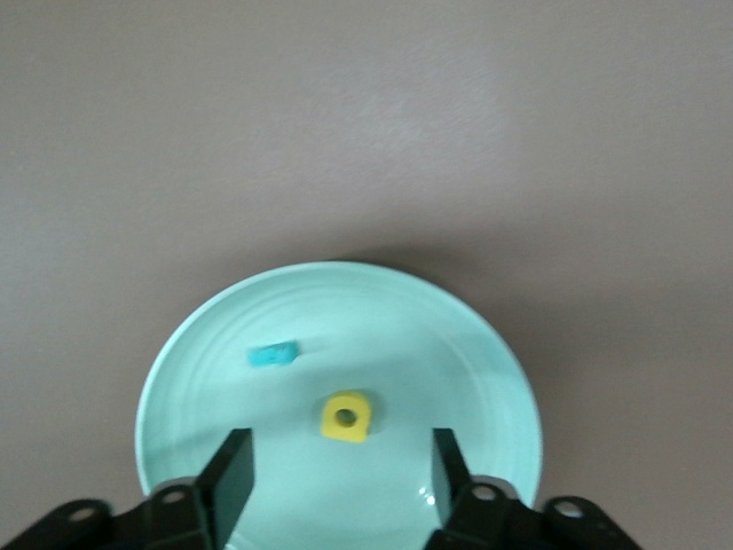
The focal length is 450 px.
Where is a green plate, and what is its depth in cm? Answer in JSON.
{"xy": [378, 331], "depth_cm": 21.9}
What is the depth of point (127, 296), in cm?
22.6
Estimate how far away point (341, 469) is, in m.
0.234
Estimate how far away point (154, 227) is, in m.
0.219
